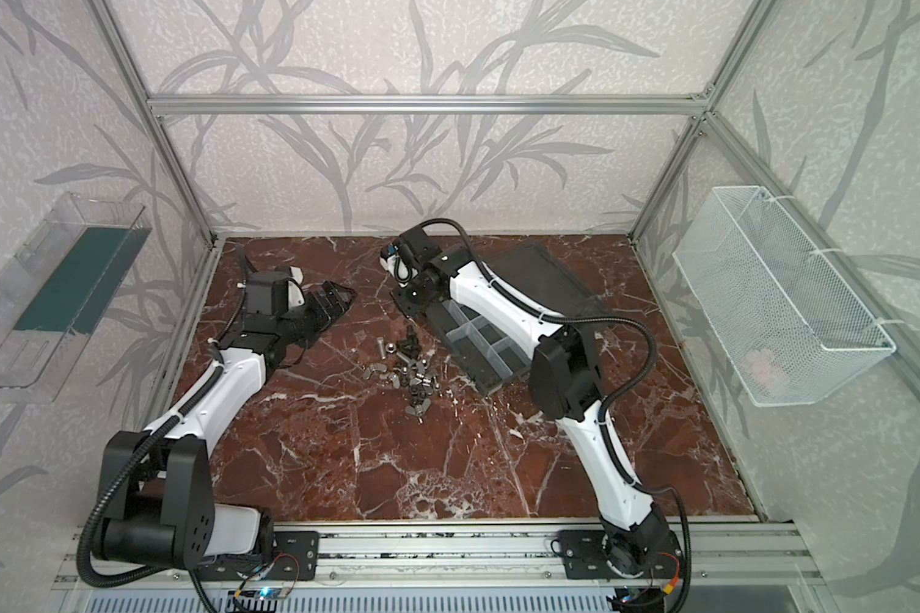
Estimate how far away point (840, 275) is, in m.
0.67
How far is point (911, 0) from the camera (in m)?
0.61
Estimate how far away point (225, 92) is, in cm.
96.2
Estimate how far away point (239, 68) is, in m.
0.93
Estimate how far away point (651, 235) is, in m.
1.22
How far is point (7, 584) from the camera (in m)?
0.65
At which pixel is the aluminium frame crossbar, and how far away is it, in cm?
(183, 102), 96.2 cm
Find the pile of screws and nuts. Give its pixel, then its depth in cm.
(404, 368), 96.9 cm
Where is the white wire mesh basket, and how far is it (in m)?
(807, 345), 0.615 m
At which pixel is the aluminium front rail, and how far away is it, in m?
(343, 557), 0.766 m
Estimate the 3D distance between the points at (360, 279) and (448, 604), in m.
0.70
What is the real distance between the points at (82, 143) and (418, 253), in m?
0.63
